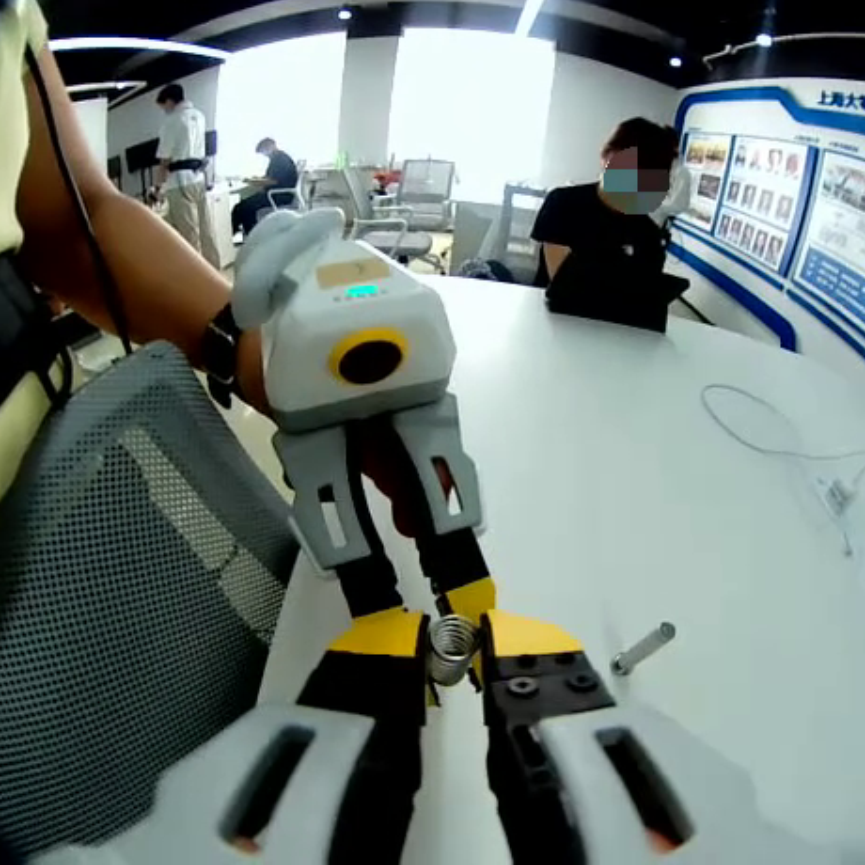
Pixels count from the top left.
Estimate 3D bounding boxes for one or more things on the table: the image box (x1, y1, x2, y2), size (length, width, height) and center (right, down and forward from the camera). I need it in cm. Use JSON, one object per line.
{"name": "silver metal bolt", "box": [611, 621, 677, 677], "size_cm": [1.5, 1.0, 5.9], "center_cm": [11.4, 12.7, 17.8]}

